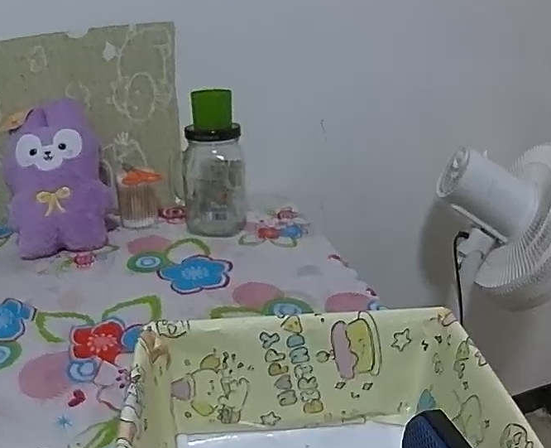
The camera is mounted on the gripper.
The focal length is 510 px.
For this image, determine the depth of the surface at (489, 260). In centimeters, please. 79
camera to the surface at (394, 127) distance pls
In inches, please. 33
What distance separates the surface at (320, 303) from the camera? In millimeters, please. 507
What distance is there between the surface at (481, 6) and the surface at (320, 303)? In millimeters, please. 657
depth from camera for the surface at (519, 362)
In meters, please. 1.18
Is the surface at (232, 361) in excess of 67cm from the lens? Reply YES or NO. NO
